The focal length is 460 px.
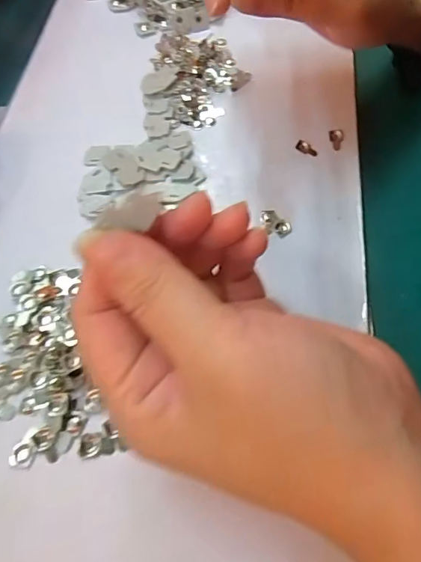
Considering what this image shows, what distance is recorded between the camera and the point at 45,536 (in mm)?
219

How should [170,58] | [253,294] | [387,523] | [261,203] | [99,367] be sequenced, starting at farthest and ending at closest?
[170,58], [261,203], [253,294], [99,367], [387,523]

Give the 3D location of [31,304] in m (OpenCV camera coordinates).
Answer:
(-0.076, 0.004, 0.240)

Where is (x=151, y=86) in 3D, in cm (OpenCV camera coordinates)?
(-3.6, -11.9, 27.3)

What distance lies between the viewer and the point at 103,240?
0.514 feet

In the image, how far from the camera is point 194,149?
25.9 centimetres

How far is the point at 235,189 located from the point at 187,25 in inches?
5.03

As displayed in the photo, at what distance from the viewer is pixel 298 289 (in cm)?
23.3

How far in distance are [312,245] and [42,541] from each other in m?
0.153

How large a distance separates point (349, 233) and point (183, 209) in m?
0.105

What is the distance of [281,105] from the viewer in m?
0.265

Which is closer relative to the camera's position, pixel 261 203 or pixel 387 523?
pixel 387 523

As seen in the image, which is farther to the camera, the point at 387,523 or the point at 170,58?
the point at 170,58

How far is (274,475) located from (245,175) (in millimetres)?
154

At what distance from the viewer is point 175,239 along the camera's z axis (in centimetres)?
17.4

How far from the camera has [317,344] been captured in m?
0.148

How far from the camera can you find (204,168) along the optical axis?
10.08 inches

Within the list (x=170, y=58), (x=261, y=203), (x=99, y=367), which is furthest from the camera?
(x=170, y=58)

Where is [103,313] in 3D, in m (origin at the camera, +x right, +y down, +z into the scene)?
(-0.032, 0.007, 0.169)

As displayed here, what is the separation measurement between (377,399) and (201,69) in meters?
0.221

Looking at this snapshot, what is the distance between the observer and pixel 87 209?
257 millimetres

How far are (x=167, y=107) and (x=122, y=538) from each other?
19.9 cm
